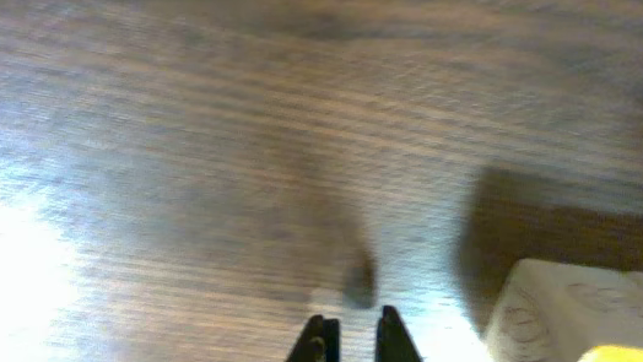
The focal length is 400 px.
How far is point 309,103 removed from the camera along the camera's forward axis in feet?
0.28

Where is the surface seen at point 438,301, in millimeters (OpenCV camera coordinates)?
(31, 32, 102)

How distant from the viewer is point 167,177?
0.09 metres

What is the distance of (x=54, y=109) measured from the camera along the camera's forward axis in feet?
0.28

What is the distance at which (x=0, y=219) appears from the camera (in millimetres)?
94

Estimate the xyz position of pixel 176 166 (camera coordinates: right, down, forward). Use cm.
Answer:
(-3.2, -0.3, 8.9)

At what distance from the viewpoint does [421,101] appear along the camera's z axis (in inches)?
3.32

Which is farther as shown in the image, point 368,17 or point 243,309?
point 243,309

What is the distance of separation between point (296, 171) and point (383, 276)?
0.04 metres

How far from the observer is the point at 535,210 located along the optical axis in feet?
0.31

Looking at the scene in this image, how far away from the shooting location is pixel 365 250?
0.10 metres

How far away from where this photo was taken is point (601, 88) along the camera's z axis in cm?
8.3

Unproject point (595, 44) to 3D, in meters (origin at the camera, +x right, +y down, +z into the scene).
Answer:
(0.057, -0.028, 0.080)

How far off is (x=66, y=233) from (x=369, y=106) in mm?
76

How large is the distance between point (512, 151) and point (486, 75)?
19 mm

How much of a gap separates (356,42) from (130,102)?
0.05m

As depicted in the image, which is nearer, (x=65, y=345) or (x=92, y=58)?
(x=92, y=58)

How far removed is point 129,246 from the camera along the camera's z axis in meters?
0.10

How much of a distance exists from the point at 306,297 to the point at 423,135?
0.164ft
